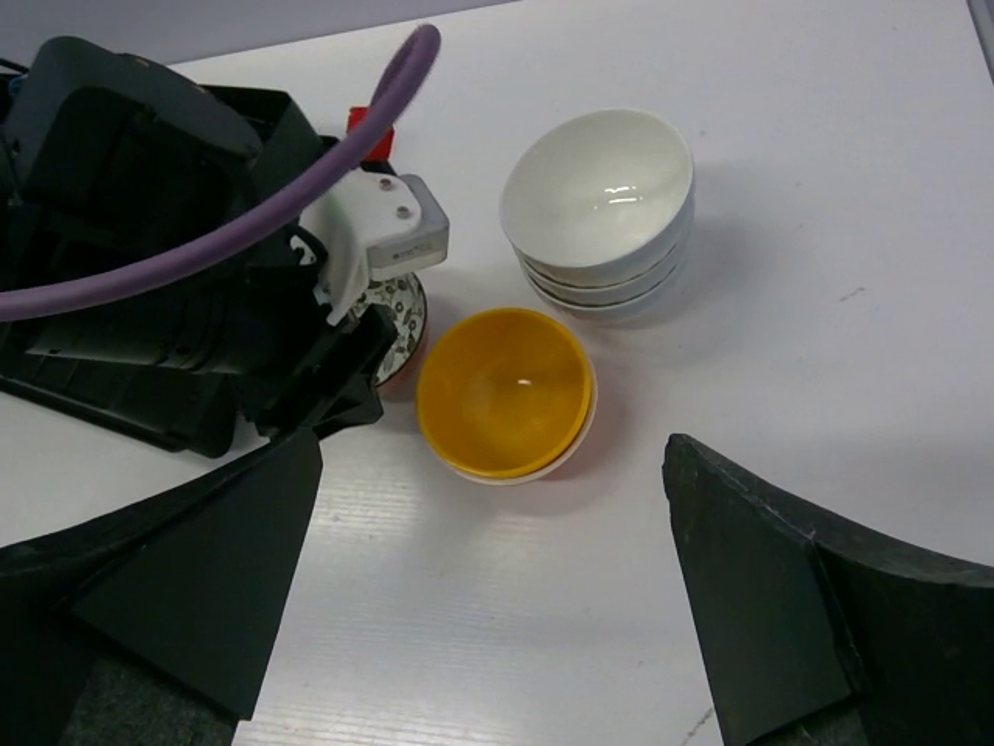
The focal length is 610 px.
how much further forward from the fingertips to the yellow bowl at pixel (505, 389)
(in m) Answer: About 0.177 meters.
